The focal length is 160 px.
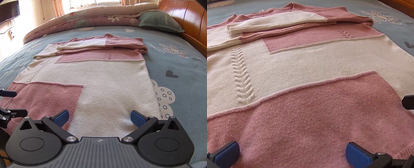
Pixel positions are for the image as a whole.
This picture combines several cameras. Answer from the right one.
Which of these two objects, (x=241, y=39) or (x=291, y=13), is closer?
(x=241, y=39)

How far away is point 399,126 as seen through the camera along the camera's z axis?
170 mm

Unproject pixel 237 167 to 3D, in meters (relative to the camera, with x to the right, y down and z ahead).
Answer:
(-0.063, 0.072, 0.119)

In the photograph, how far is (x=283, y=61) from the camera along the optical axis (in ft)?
0.780

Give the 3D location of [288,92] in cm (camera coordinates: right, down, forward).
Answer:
(-2.6, 0.9, 19.0)

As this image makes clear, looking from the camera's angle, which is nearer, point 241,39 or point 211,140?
point 211,140

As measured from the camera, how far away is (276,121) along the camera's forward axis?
0.161 meters

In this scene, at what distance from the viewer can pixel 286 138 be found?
0.148m

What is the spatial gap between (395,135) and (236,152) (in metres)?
0.165

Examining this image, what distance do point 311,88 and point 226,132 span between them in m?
0.110

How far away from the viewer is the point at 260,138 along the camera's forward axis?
14.3 centimetres

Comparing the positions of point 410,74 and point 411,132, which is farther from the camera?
point 410,74

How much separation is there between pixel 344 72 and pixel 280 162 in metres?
0.154

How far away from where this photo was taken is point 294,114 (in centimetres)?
16.9

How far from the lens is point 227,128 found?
0.147 metres

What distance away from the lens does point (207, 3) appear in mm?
703

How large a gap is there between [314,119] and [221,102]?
111mm
